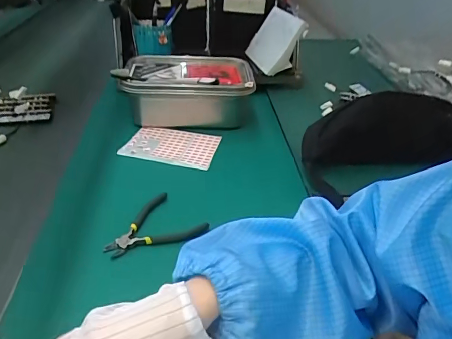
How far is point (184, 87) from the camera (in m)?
0.707
